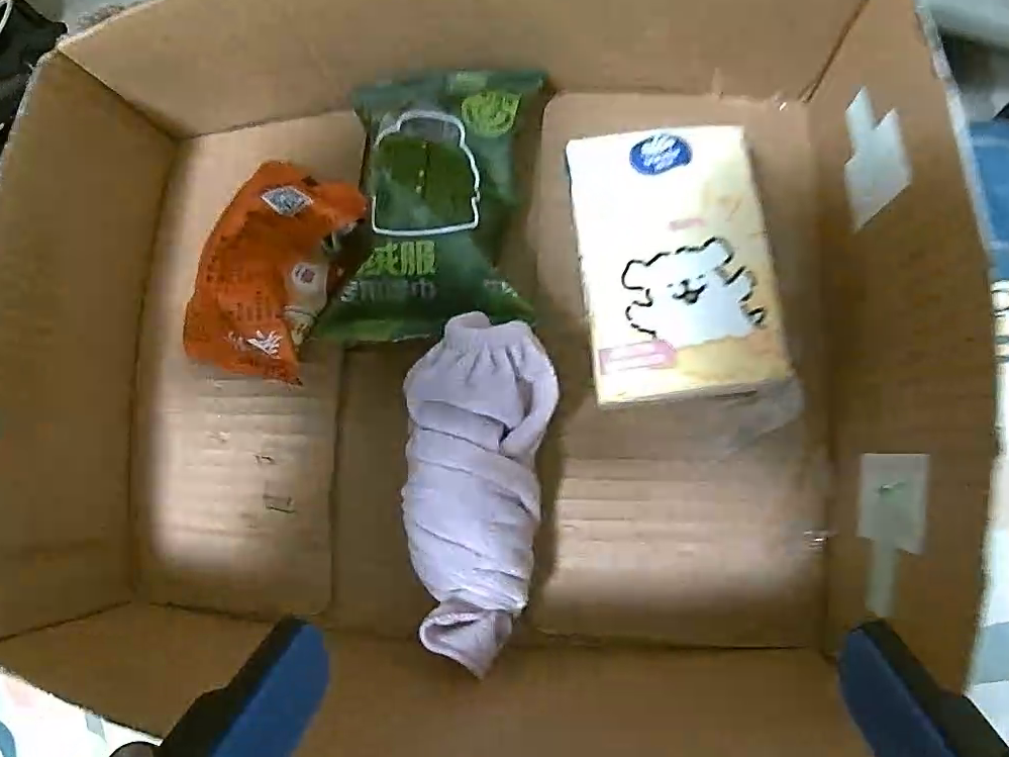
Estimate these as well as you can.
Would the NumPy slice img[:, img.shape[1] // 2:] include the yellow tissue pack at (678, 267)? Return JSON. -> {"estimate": "yes"}
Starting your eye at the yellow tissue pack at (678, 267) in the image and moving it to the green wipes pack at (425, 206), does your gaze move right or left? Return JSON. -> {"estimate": "left"}
